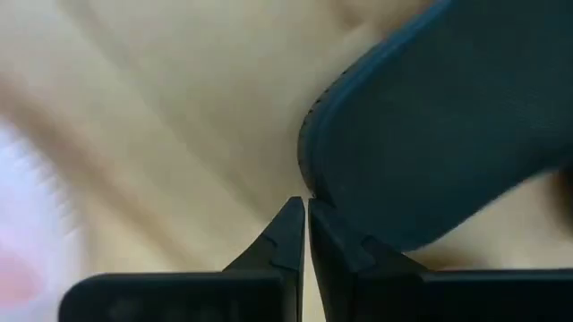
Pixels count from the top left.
From the camera's viewpoint, the closer of the spot at (539, 225) and the black slide at (448, 116) is the black slide at (448, 116).
Judging by eye, the spot at (500, 110) is 131 mm from the camera.
Judging by eye, the spot at (115, 179) is 119 mm from the camera.
The distance separating the black slide at (448, 116) and the spot at (64, 114) is roughly 159 mm.
From the spot at (101, 184) to the spot at (500, 110) it is 177 mm.
